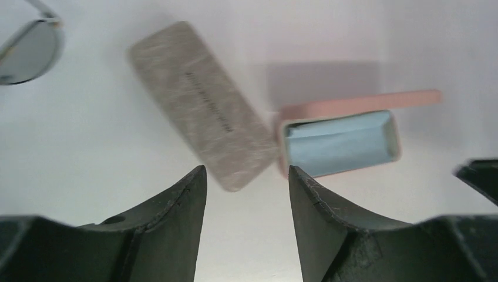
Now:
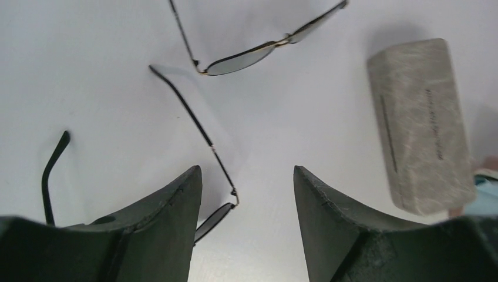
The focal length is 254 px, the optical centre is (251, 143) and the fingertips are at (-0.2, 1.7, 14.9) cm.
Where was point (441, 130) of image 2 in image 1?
[218, 104]
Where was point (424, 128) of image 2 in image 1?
[200, 110]
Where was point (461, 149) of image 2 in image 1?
[247, 113]
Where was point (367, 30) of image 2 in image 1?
[119, 35]
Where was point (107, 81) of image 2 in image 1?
out of view
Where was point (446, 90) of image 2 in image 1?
[206, 66]
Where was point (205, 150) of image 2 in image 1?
out of view
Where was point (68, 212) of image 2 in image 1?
out of view
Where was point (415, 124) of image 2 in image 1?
[189, 110]
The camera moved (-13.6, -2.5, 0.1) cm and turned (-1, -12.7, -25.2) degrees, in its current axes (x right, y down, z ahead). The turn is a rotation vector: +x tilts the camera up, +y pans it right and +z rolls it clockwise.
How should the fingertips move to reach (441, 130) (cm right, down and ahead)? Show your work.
Same point in image 1: (218, 104)
Lens distortion: small
Without the rotation = (218, 104) rotated by (1, 12.7, 25.2) degrees = (294, 101)
Parallax in x = 294 - 441 = -147 px
Pixels from centre = 294 - 251 = 43 px
Depth = (focal length × move right - pixels from centre × move ahead) / parallax = (254 × (-13.6) - 43 × 0.1) / (-147) = (-3454.4 - 4.3) / (-147) = -3458.7 / (-147) = 23.5 cm
Right of the camera ≈ 17.8 cm
Down from the camera ≈ -1.2 cm
Offset = (right, down, depth) - fingertips = (17.8, -1.2, 23.5) - (-0.2, 1.7, 14.9) = (18.0, -2.9, 8.6) cm
If I closed now, would that point be between the fingertips? no
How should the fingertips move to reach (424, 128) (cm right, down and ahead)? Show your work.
Same point in image 1: (200, 110)
Lens distortion: small
Without the rotation = (200, 110) rotated by (1, 12.7, 25.2) degrees = (275, 100)
Parallax in x = 275 - 424 = -149 px
Pixels from centre = 275 - 251 = 24 px
Depth = (focal length × move right - pixels from centre × move ahead) / parallax = (254 × (-13.6) - 24 × 0.1) / (-149) = (-3454.4 - 2.4) / (-149) = -3456.8 / (-149) = 23.2 cm
Right of the camera ≈ 16.0 cm
Down from the camera ≈ -1.4 cm
Offset = (right, down, depth) - fingertips = (16.0, -1.4, 23.2) - (-0.2, 1.7, 14.9) = (16.2, -3.1, 8.3) cm
If I closed now, would that point be between the fingertips? no
